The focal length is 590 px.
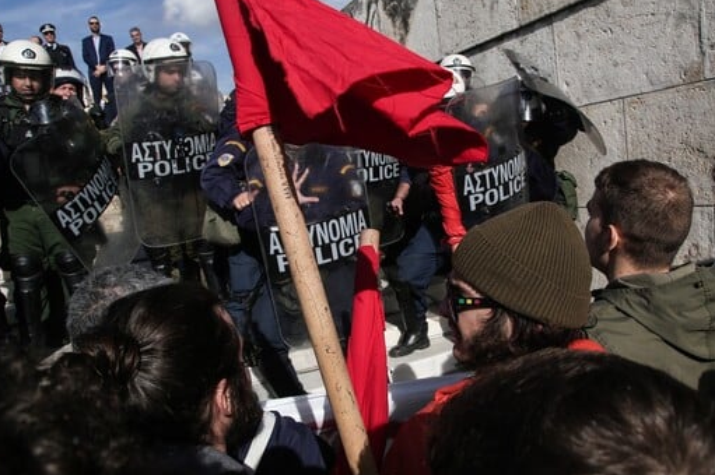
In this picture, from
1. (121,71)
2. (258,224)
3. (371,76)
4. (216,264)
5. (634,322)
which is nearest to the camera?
(371,76)

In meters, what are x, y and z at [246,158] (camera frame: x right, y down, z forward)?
(-0.54, -0.39, 2.88)

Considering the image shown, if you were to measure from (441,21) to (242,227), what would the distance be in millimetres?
3219

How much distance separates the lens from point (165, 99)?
359 cm

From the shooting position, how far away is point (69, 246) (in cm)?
369

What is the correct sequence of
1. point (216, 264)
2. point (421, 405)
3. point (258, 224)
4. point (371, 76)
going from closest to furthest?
point (371, 76)
point (421, 405)
point (258, 224)
point (216, 264)

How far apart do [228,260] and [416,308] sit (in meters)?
1.31

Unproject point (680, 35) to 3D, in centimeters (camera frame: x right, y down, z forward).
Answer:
(183, -114, 323)

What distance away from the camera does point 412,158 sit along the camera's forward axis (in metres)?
1.42

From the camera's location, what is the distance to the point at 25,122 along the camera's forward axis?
3634 millimetres

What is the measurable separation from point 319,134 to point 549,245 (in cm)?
57

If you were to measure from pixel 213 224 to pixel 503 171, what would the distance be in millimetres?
1784

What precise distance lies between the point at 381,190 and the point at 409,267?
1.80 feet

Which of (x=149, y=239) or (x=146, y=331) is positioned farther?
(x=149, y=239)

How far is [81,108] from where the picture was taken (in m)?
3.71

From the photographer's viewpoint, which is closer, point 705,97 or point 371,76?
point 371,76

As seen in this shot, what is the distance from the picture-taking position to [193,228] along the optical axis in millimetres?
3838

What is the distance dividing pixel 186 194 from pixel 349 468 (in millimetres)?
2771

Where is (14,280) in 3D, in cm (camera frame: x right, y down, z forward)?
(-223, 28, 392)

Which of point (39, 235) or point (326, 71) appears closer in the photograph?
point (326, 71)

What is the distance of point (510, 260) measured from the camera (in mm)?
1228

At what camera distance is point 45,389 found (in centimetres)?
58

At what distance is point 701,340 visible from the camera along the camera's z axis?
58.4 inches
